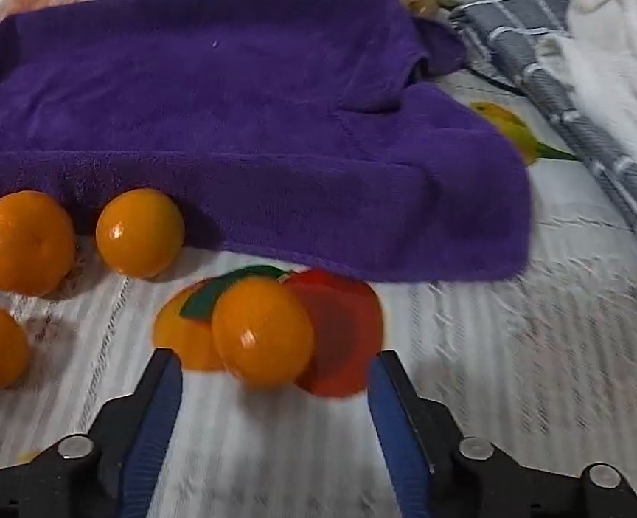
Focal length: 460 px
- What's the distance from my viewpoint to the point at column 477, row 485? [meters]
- roughly 0.071 m
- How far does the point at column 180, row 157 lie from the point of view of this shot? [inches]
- roughly 6.4 in
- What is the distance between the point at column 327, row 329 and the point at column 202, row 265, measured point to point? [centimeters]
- roughly 5.6 cm
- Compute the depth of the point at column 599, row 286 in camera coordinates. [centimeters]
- roughly 17.3 cm
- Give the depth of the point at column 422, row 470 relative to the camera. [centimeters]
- roughly 7.7 cm
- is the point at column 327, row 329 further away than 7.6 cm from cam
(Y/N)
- Y
